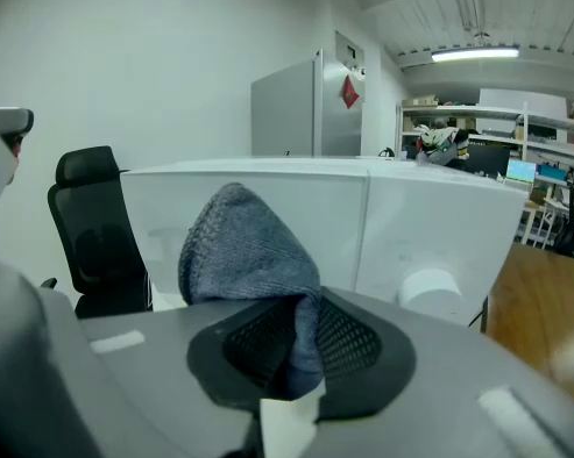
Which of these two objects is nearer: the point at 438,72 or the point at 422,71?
the point at 438,72

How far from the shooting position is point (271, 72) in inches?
39.54

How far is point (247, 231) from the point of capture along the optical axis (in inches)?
4.00

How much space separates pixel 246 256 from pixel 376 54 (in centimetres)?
250.2

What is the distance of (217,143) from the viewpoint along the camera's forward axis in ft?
3.357

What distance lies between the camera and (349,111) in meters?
0.804

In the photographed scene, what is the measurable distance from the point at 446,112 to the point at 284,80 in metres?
2.868

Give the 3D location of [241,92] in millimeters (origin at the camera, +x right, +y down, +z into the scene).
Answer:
(-335, -902, 966)

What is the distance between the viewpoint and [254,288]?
9.5 centimetres

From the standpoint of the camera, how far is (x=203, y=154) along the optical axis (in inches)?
39.37

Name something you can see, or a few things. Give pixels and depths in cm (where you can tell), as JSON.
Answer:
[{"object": "cloth", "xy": [248, 253], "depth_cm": 10.0}, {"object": "round white knob", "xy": [432, 290]}]

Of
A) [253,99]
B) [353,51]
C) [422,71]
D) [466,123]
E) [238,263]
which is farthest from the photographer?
[422,71]

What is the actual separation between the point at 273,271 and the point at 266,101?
107.1 centimetres

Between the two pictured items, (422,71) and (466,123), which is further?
(422,71)

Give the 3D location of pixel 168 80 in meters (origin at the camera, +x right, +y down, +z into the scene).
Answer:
(-0.720, -0.805, 0.707)

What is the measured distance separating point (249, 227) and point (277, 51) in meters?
1.587

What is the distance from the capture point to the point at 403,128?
226.8 centimetres

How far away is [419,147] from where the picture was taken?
966 mm
